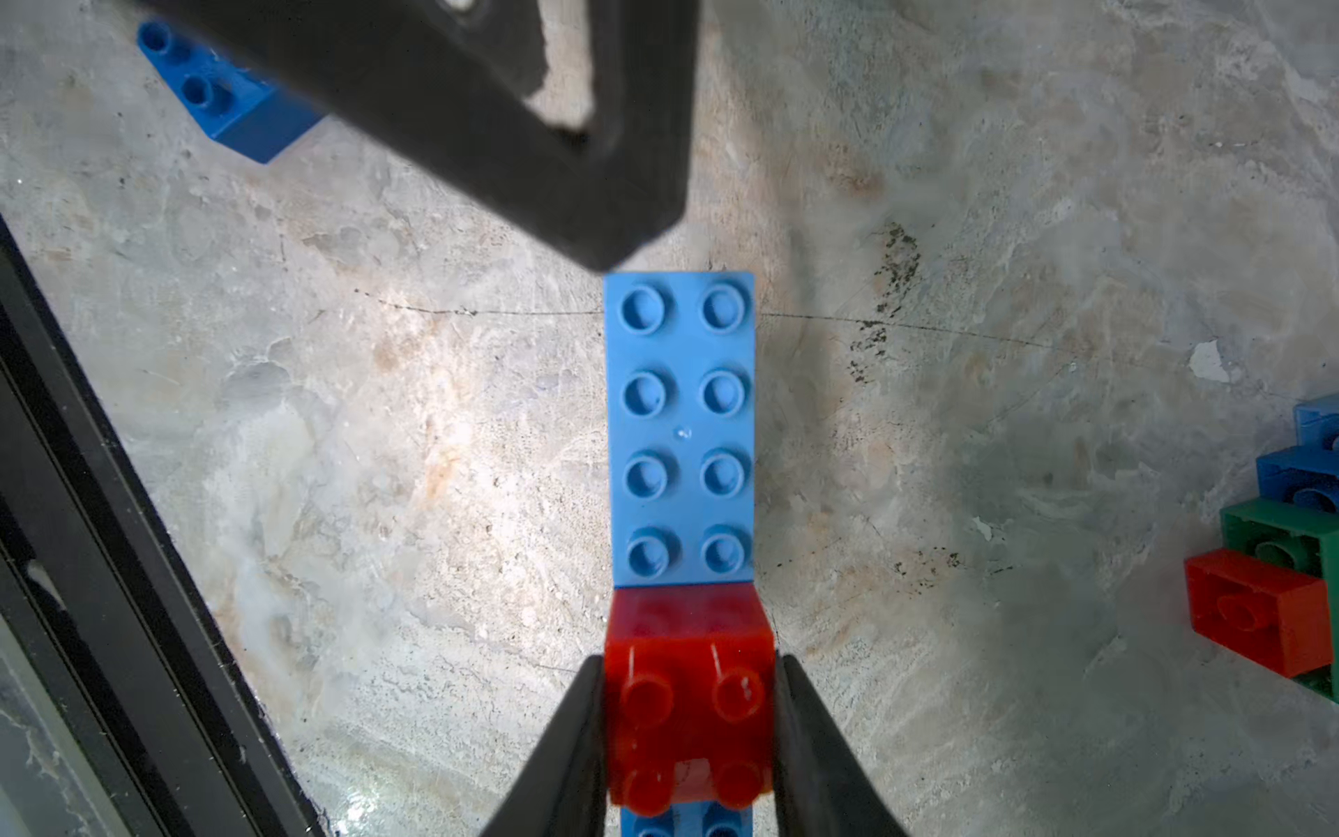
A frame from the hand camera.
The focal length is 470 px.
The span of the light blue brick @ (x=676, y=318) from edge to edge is 1.2 inches.
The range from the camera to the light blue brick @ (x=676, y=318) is 3.8 inches.
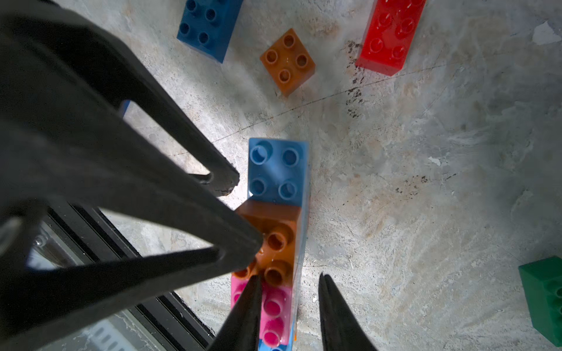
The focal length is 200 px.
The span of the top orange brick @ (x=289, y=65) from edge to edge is 1.2 inches.
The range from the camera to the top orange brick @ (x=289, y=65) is 5.9 inches.
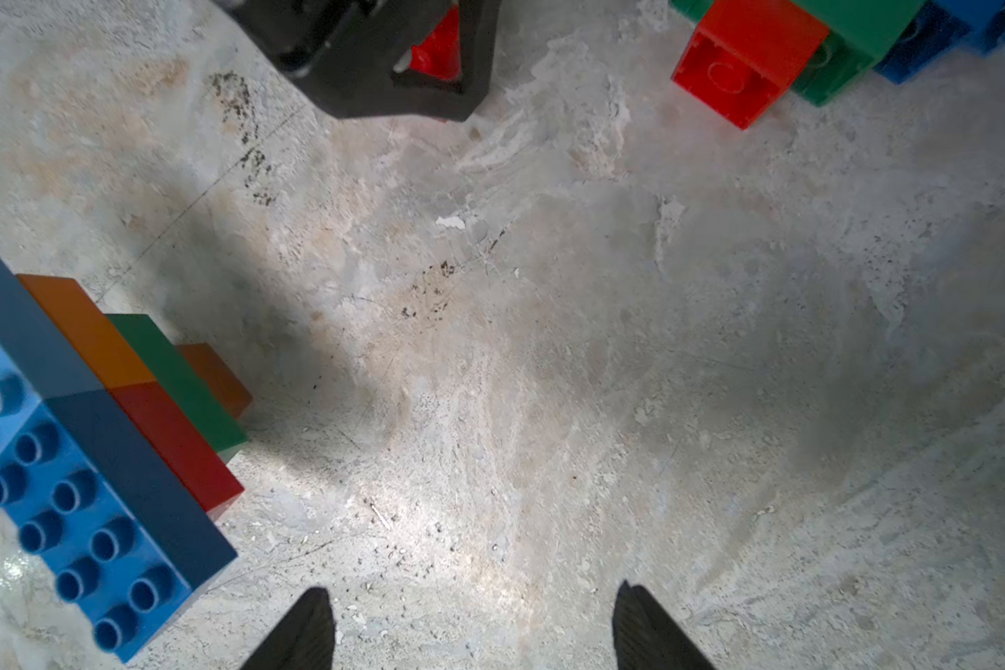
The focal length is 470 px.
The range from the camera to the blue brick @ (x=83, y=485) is 4.9 inches.
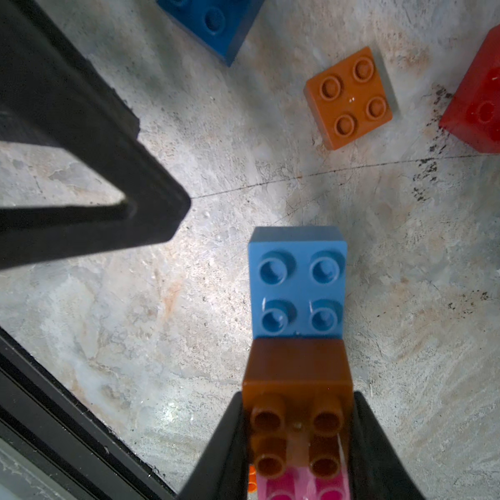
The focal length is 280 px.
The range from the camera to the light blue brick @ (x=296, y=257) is 3.5 inches.
